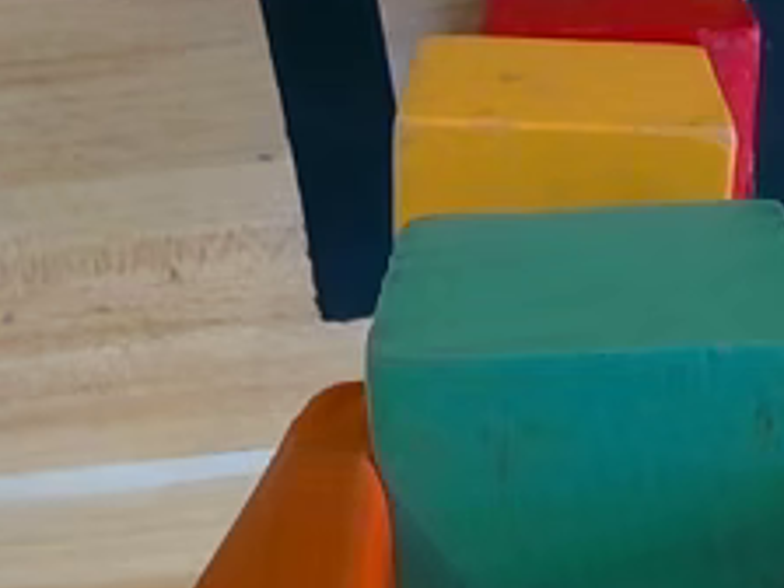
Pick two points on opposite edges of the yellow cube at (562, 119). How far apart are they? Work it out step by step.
Real size ≈ 4.0 cm
Edge pixels: (396, 133), (724, 106)
Size in pixels = sqrt((724 - 396)^2 + (133 - 106)^2) = 329 px
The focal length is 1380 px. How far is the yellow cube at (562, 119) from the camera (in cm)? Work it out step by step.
Distance from the camera = focal length * real size / size in pixels = 1380 * 4.0 / 329 = 16.8 cm
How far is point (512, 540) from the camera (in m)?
0.12
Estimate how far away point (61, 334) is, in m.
0.26
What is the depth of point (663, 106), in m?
0.17
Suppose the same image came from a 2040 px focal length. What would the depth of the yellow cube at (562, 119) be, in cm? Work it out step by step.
Distance from the camera = focal length * real size / size in pixels = 2040 * 4.0 / 329 = 24.8 cm
